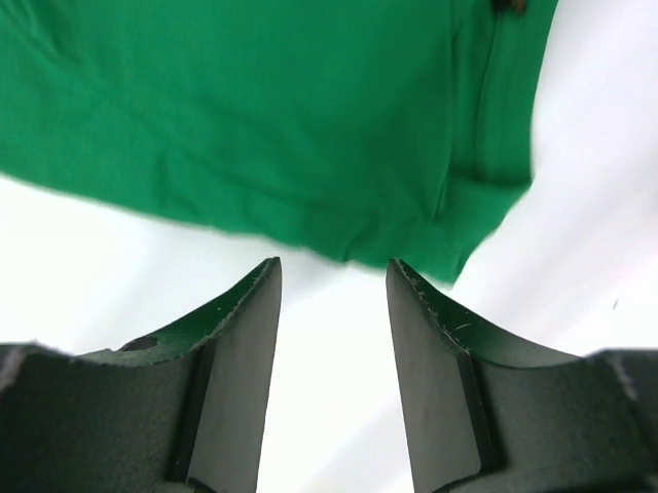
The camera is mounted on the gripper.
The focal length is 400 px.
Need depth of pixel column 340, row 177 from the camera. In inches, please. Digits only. 7.9
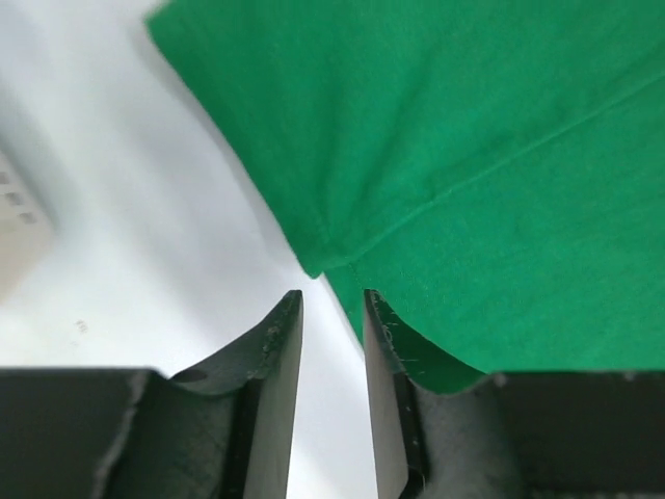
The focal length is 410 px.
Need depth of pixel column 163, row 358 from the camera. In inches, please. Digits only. 9.2
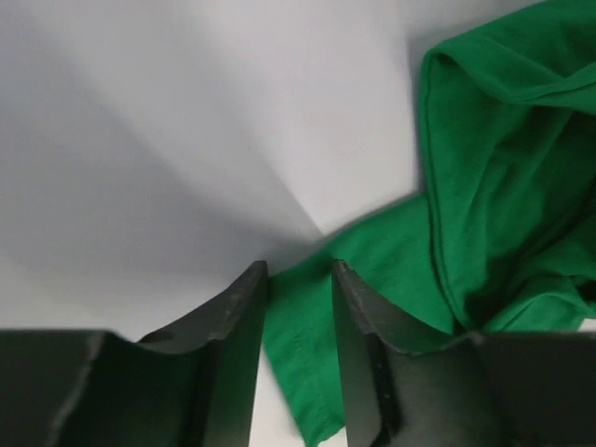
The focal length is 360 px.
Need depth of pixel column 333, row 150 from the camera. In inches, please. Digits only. 5.7
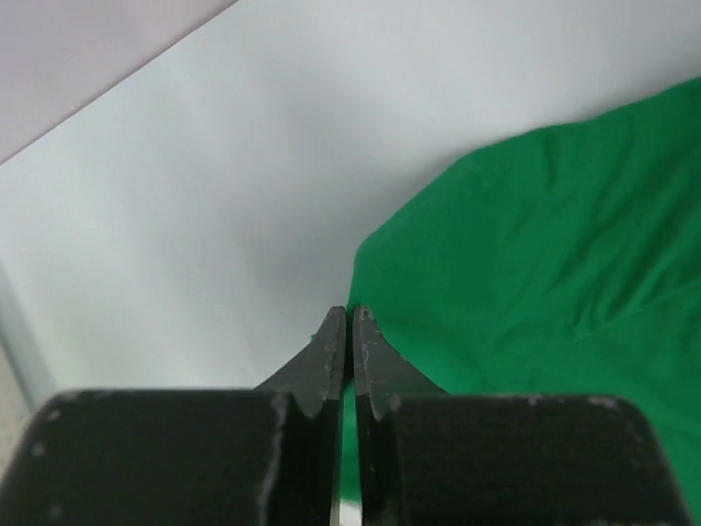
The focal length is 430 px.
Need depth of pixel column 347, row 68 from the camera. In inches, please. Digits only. 11.4
